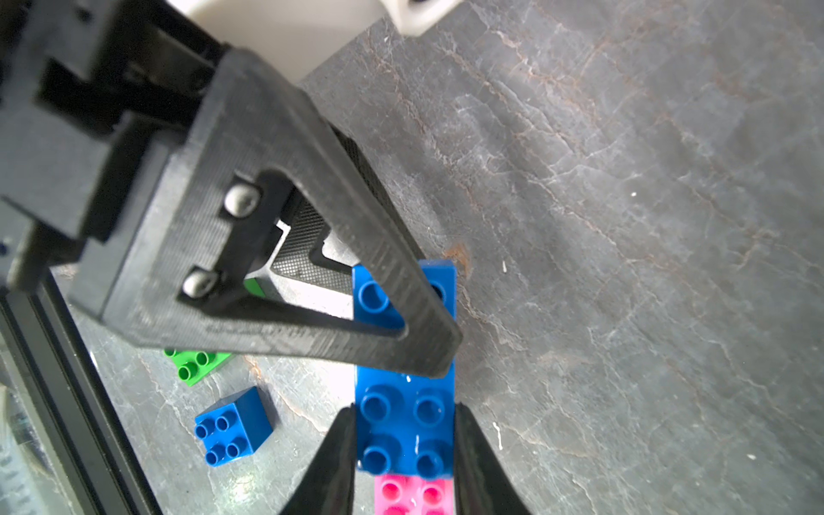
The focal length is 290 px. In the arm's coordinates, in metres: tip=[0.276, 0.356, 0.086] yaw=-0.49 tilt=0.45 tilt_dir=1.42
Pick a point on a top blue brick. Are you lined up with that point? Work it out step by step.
Top blue brick: pixel (403, 428)
Spot straight below the gripper: (406, 421)
Offset right in the picture ≈ 0.000 m
Offset up in the picture ≈ 0.001 m
Picture right, in the arm's axes = (cos(yaw), sin(yaw)) = (cos(-0.49), sin(-0.49)) = (0.882, -0.471)
Picture up, in the arm's axes = (-sin(yaw), cos(yaw)) = (0.471, 0.882)
Move = offset right × picture right + offset up × picture up = 0.000 × (0.882, -0.471) + 0.001 × (0.471, 0.882) = (0.000, 0.001) m
New position = tip + move = (0.276, 0.356) + (0.000, 0.001) = (0.276, 0.357) m
Length of the move = √(0.000² + 0.001²) = 0.001 m
Lined up (within 0.02 m)? 0.001 < 0.02, so yes
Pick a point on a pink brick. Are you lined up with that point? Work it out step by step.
Pink brick: pixel (413, 495)
Spot straight below the gripper: (406, 421)
Offset right in the picture ≈ 0.003 m
Offset up in the picture ≈ -0.021 m
Picture right, in the arm's axes = (cos(yaw), sin(yaw)) = (cos(-0.49), sin(-0.49)) = (0.882, -0.471)
Picture up, in the arm's axes = (-sin(yaw), cos(yaw)) = (0.471, 0.882)
Move = offset right × picture right + offset up × picture up = 0.003 × (0.882, -0.471) + (-0.021) × (0.471, 0.882) = (-0.007, -0.020) m
New position = tip + move = (0.276, 0.356) + (-0.007, -0.020) = (0.269, 0.336) m
Length of the move = √((-0.007)² + (-0.020)²) = 0.021 m
Lined up (within 0.02 m)? 0.021 ≥ 0.02, so no
